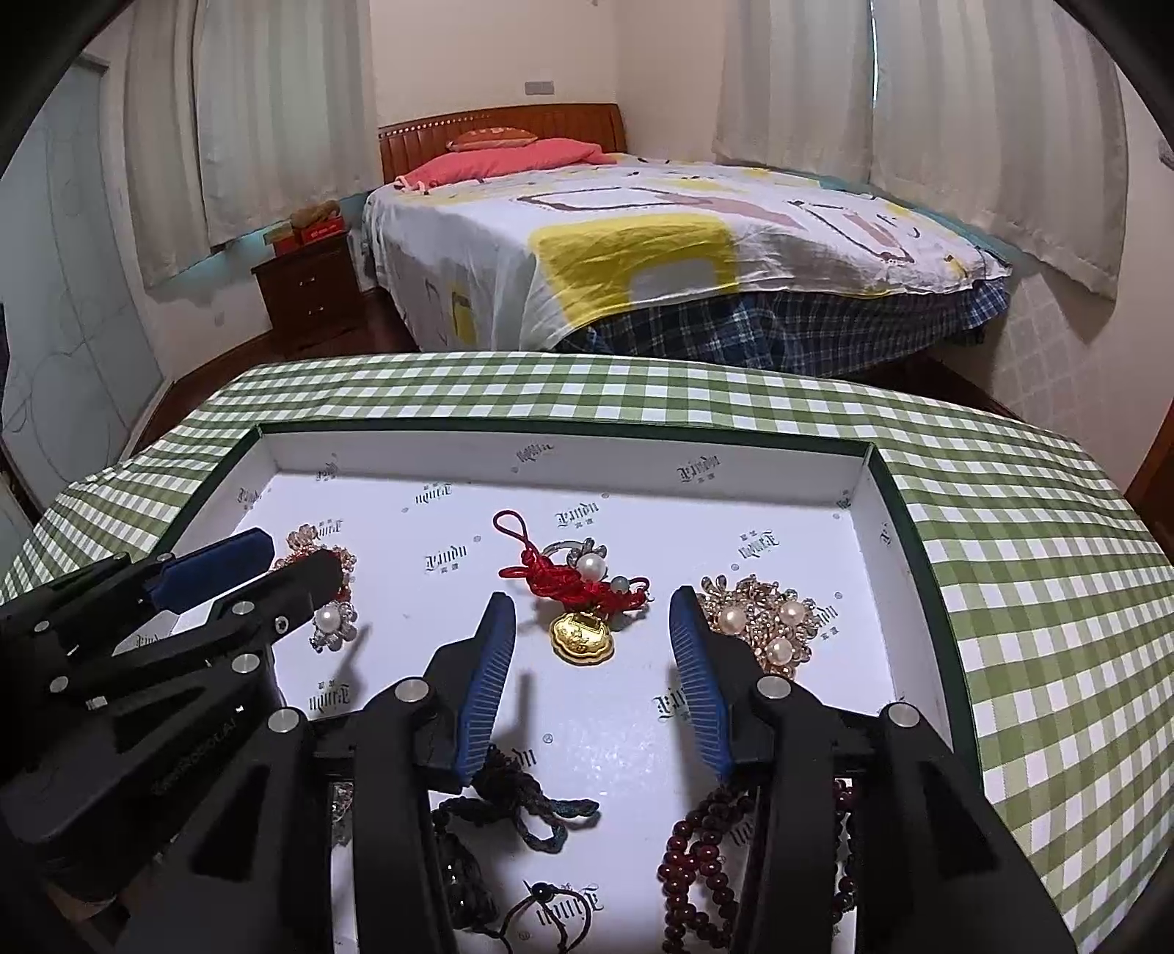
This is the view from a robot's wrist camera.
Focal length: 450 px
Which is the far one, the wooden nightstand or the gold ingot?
The wooden nightstand.
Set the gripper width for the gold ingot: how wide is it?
2.1 cm.
